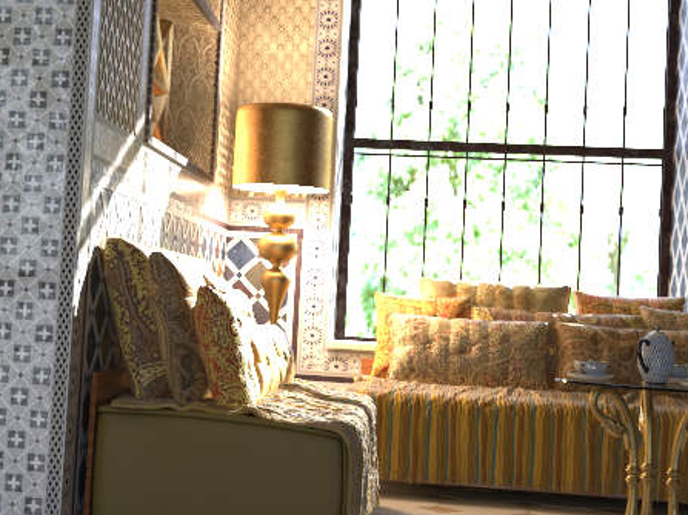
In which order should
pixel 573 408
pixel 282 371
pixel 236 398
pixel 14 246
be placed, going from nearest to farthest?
1. pixel 14 246
2. pixel 236 398
3. pixel 282 371
4. pixel 573 408

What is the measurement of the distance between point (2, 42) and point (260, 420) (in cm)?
217

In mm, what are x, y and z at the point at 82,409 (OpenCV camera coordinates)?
(-1278, 745, 6586)

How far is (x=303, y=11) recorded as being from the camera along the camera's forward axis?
11257 mm

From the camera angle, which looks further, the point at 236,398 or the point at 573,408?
the point at 573,408

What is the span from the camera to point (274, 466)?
6.48 m

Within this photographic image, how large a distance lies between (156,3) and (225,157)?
316 centimetres

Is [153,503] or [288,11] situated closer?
[153,503]

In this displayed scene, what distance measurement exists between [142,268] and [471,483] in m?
3.74

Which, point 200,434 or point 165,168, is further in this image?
point 165,168

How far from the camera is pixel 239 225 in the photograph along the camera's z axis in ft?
36.8

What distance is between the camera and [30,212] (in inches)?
245

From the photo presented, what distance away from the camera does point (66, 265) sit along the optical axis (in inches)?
244

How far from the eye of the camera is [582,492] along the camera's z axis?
9751 millimetres

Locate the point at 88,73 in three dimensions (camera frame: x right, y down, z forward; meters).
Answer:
(-1.19, -0.86, 6.23)

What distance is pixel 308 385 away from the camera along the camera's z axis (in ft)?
29.7

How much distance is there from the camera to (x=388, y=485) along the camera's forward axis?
10355 millimetres

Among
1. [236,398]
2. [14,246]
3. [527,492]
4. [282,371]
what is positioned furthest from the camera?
[527,492]

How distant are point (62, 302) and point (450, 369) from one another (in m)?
4.64

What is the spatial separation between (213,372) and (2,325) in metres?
1.07

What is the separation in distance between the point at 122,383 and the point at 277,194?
11.5 ft

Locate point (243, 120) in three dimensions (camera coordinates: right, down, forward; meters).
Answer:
(-0.76, -1.03, 10.22)

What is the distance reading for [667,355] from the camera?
7.77 m
